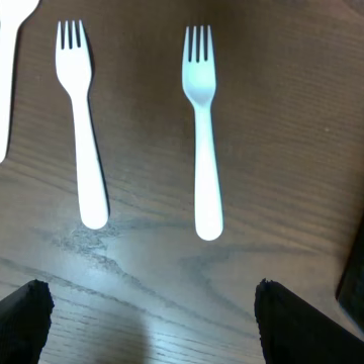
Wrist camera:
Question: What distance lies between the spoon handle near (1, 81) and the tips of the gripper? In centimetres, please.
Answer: About 21.8 cm.

